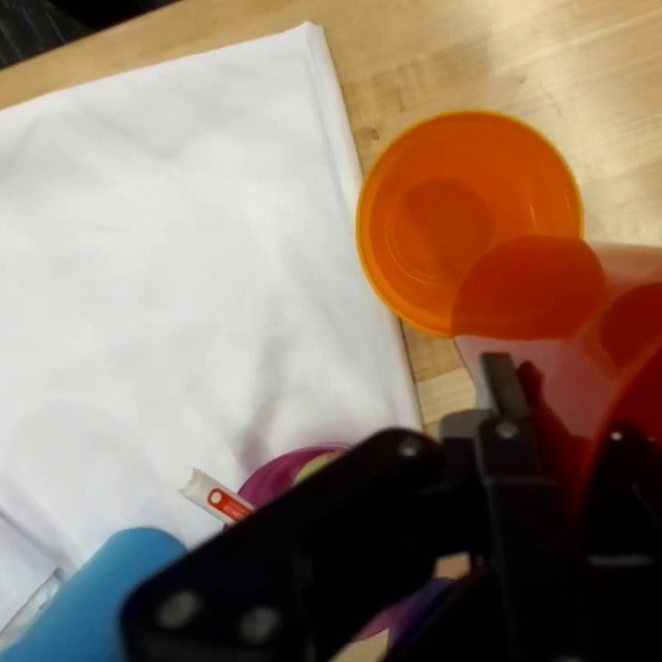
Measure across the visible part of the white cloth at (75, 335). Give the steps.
Physical span ≈ 26.2 cm
Edges: (13, 106), (128, 528)
Span in the image = √((128 − 13)² + (528 − 106)²) = 437 px
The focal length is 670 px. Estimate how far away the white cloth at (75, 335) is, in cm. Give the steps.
Depth = focal length × physical span / span in the image = 670 × 26.2 / 437 = 40.2 cm
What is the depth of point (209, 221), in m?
0.401
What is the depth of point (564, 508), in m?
0.097
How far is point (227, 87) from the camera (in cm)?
38.9
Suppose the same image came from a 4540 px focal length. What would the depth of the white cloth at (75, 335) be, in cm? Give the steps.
Depth = focal length × physical span / span in the image = 4540 × 26.2 / 437 = 272.2 cm
